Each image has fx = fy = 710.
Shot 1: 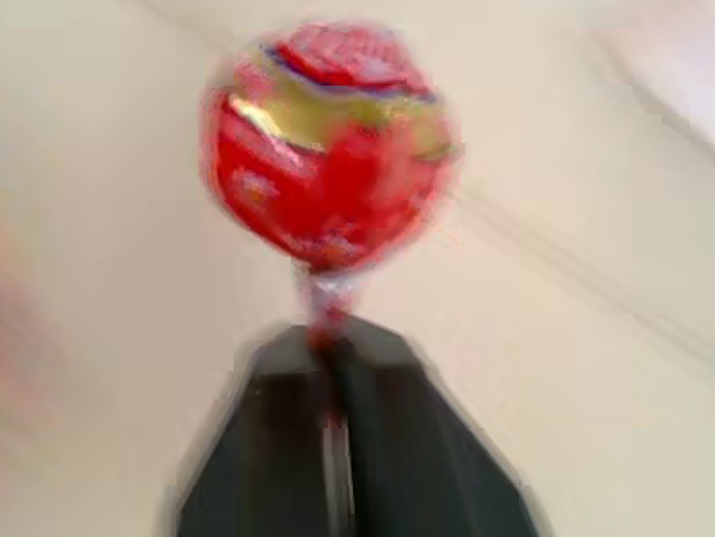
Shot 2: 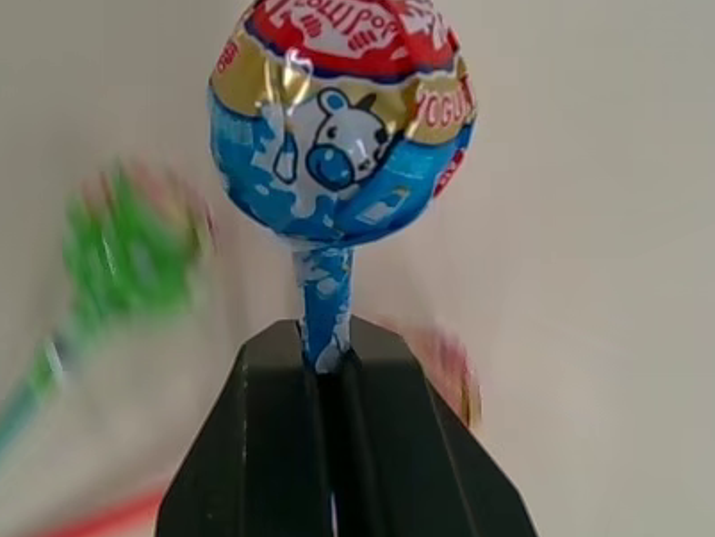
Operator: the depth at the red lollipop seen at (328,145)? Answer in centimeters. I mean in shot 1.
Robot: about 8.3 centimetres
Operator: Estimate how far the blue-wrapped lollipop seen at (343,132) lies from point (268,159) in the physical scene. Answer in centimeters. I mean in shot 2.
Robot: about 0.8 centimetres
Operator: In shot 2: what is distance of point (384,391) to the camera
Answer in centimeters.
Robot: about 7.6 centimetres
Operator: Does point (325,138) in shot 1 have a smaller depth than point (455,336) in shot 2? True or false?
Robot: true
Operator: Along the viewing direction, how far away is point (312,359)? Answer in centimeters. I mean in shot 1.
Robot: about 8.2 centimetres
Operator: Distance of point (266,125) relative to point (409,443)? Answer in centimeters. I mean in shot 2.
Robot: about 3.5 centimetres
